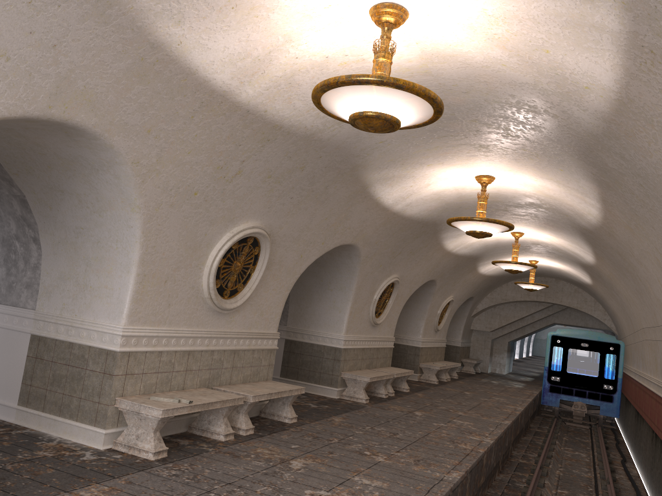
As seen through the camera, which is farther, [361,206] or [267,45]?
[361,206]

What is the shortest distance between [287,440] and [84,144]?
4.25m

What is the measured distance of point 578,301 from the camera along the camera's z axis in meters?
21.2

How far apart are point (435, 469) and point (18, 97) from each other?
5.69 meters

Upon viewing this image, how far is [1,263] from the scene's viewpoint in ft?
22.0

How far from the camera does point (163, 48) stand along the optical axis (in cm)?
442

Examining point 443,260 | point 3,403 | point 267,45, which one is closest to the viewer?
point 267,45

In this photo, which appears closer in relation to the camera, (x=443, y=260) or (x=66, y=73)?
(x=66, y=73)

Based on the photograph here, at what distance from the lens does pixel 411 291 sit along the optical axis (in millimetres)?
14396

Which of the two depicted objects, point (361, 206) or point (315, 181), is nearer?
point (315, 181)

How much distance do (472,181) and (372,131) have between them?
517 centimetres

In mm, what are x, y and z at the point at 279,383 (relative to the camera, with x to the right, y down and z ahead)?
(-764, 2013, 8521)

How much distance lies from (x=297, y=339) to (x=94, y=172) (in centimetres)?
692

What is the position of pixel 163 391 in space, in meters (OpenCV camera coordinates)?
(-1.90, 1.63, 6.51)

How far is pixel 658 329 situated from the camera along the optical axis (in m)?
9.75

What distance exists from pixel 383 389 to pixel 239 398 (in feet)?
19.5

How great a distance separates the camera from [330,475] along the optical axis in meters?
5.91

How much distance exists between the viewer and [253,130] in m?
5.89

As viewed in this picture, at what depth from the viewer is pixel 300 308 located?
38.5ft

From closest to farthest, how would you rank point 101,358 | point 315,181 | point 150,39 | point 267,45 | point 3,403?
point 150,39, point 267,45, point 101,358, point 3,403, point 315,181

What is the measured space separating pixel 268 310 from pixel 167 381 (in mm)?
2230

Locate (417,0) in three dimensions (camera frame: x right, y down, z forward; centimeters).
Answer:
(64, -182, 421)

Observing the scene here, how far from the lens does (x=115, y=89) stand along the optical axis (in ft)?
14.8
